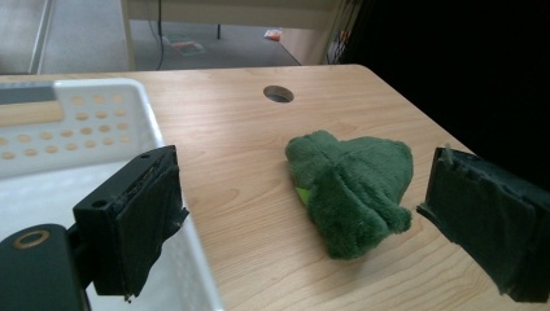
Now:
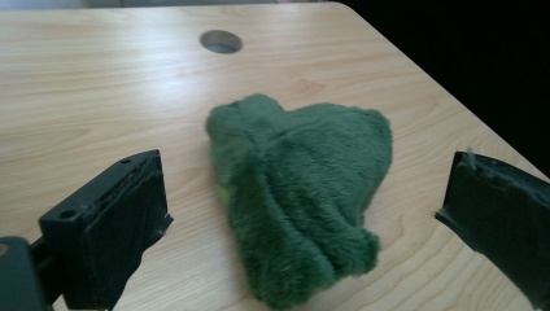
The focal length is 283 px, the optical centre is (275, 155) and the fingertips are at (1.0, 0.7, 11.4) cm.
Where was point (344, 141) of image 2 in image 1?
[385, 158]
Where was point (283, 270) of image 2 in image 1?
[358, 224]
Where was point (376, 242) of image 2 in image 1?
[410, 214]
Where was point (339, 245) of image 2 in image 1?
[389, 212]
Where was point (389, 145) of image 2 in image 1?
[411, 163]
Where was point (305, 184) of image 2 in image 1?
[366, 180]
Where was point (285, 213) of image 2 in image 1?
[356, 194]
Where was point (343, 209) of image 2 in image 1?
[388, 195]
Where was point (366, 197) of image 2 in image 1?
[399, 193]
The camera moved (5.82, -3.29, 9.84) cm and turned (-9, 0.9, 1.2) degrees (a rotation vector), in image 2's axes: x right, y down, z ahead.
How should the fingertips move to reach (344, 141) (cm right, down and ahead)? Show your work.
In image 1: (385, 158)
Lens distortion: small
Corrected for the turn = (385, 158) rotated by (9, -0.9, -1.2) degrees = (381, 111)
Parallax in x = 381 - 344 = 37 px
Pixels from centre = 381 - 275 = 106 px
Depth = (focal length * move right - pixels from centre * move ahead) / parallax = (283 * 5.82 - 106 * 9.84) / 37 = (1647.06 - 1043.04) / 37 = 604.02 / 37 = 16.3 cm
Right of the camera = (x - centre x) * depth / focal length = (344 - 275) * 16.3 / 283 = 4.0 cm
Down from the camera = (y - centre y) * depth / focal length = (141 - 155) * 16.3 / 283 = -0.8 cm
Offset = (right, down, depth) - fingertips = (4.0, -0.8, 16.3) - (1.0, 0.7, 11.4) = (3.0, -1.5, 4.9) cm
Between the fingers? no
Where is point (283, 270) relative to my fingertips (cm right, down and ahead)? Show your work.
In image 1: (358, 224)
Lens distortion: small
Corrected for the turn = (358, 224) rotated by (9, -0.9, -1.2) degrees = (352, 176)
Parallax in y = 176 - 270 = -94 px
Pixels from centre = 176 - 155 = 21 px
Depth = (focal length * move down - pixels from centre * move ahead) / parallax = (283 * (-3.29) - 21 * 9.84) / (-94) = (-931.07 - 206.64) / (-94) = -1137.71 / (-94) = 12.1 cm
Right of the camera = (x - centre x) * depth / focal length = (283 - 275) * 12.1 / 283 = 0.3 cm
Down from the camera = (y - centre y) * depth / focal length = (270 - 155) * 12.1 / 283 = 4.9 cm
Offset = (right, down, depth) - fingertips = (0.3, 4.9, 12.1) - (1.0, 0.7, 11.4) = (-0.7, 4.2, 0.7) cm
Between the fingers? no
